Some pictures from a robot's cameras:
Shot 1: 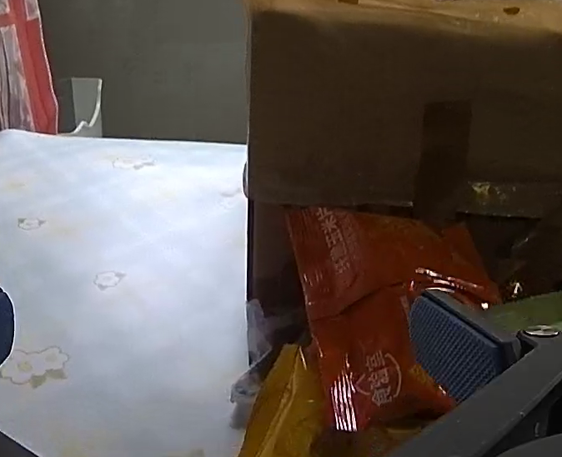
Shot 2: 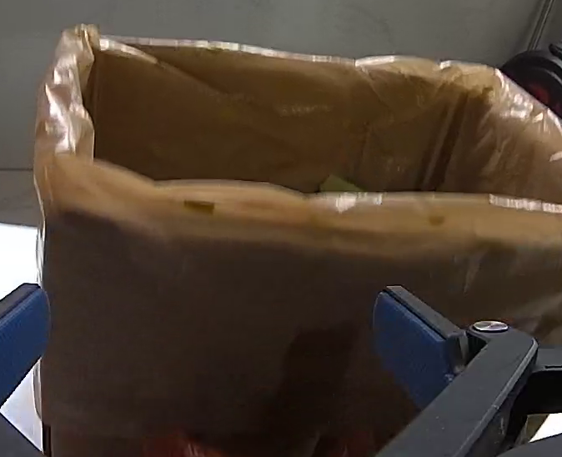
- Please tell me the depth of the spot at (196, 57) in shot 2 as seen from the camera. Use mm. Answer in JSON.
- {"value_mm": 368}
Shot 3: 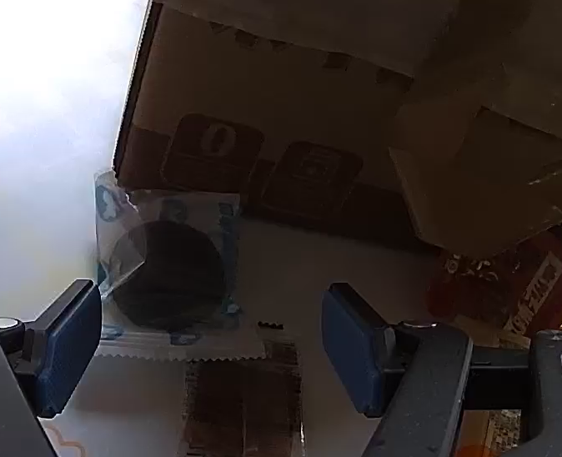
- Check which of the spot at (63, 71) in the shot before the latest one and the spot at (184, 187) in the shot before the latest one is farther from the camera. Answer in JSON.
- {"value": "spot at (63, 71) in the shot before the latest one"}
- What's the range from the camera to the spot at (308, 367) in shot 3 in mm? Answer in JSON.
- {"value_mm": 243}
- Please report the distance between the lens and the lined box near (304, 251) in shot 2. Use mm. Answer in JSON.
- {"value_mm": 219}
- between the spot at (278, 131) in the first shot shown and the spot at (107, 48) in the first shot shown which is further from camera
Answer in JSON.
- {"value": "spot at (107, 48) in the first shot shown"}
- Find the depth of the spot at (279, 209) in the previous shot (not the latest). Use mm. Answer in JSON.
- {"value_mm": 212}
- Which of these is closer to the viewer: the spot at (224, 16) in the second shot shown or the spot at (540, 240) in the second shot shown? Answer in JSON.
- {"value": "spot at (540, 240) in the second shot shown"}
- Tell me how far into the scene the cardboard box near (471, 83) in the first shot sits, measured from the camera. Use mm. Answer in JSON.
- {"value_mm": 323}
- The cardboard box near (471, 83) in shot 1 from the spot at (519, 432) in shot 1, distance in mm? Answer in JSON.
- {"value_mm": 275}
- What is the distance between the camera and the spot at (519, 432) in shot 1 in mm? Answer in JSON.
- {"value_mm": 79}
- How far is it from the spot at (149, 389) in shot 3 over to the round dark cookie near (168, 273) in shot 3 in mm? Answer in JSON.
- {"value_mm": 42}
